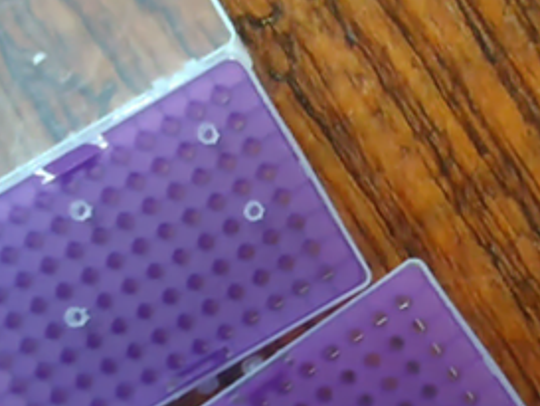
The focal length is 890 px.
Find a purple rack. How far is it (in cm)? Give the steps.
Position in the image: (145, 262)
Edges: (67, 152), (200, 379)
Size in the image = sqrt((200 - 67)^2 + (379 - 152)^2) = 263 px
True size: about 7.9 cm
Distance from the camera = focal length * true size / size in the image = 890 * 7.9 / 263 = 26.7 cm
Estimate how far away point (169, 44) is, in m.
0.31
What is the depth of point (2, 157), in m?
0.32
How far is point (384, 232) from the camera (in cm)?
31.4
